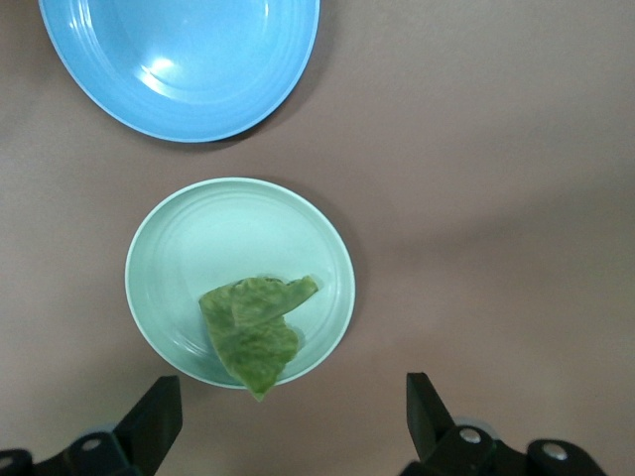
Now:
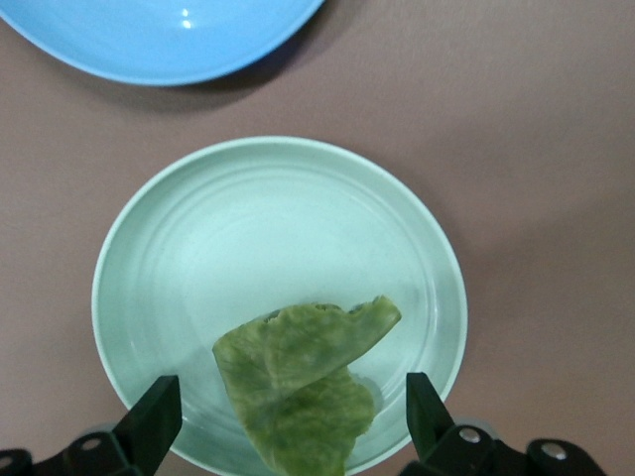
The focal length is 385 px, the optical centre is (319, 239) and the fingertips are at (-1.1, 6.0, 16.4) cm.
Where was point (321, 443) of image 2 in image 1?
[263, 363]
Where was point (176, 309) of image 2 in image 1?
[176, 275]
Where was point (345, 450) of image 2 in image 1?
[278, 369]
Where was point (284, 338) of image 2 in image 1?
[244, 297]
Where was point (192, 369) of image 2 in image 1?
[184, 313]
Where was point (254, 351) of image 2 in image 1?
[225, 304]
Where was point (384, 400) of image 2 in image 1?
[305, 340]
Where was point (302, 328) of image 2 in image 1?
[256, 292]
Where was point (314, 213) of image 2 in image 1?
[268, 221]
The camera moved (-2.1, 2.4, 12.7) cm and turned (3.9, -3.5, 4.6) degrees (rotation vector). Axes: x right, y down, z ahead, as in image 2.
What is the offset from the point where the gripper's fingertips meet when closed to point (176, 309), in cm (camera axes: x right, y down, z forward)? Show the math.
In image 1: (176, 275)
Lens distortion: small
Without the rotation = (176, 275) rotated by (-3.9, 3.5, -4.6) degrees = (205, 311)
Shift in x = 205 − 176 = 29 px
Pixels from centre = 205 − 319 = -114 px
Depth = (focal length × move right − pixels from centre × move ahead) ÷ shift = (385 × (-2.1) − (-114) × 12.7) ÷ 29 = (-808.5 − (-1447.8)) ÷ 29 = 639.3 ÷ 29 = 22.0 cm
Right of the camera = (x − centre x) × depth ÷ focal length = (176 − 319) × 22.0 ÷ 385 = -8.2 cm
Down from the camera = (y − centre y) × depth ÷ focal length = (309 − 239) × 22.0 ÷ 385 = 4.0 cm
From the fingertips = (right, down, depth) − fingertips = (-8.2, 4.0, 22.0) − (-1.1, 6.0, 16.4) = (-7.1, -2.0, 5.6) cm
Between the fingers? no
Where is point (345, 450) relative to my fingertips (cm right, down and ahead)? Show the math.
In image 1: (278, 369)
Lens distortion: small
Without the rotation = (278, 369) rotated by (-3.9, 3.5, -4.6) degrees = (313, 400)
Shift in y = 400 − 450 = -50 px
Pixels from centre = 400 − 239 = 161 px
Depth = (focal length × move down − pixels from centre × move ahead) ÷ shift = (385 × 2.4 − 161 × 12.7) ÷ (-50) = (924 − 2044.7) ÷ (-50) = -1120.7 ÷ (-50) = 22.4 cm
Right of the camera = (x − centre x) × depth ÷ focal length = (345 − 319) × 22.4 ÷ 385 = 1.5 cm
Down from the camera = (y − centre y) × depth ÷ focal length = (450 − 239) × 22.4 ÷ 385 = 12.3 cm
From the fingertips = (right, down, depth) − fingertips = (1.5, 12.3, 22.4) − (-1.1, 6.0, 16.4) = (2.6, 6.3, 6.0) cm
Between the fingers? no
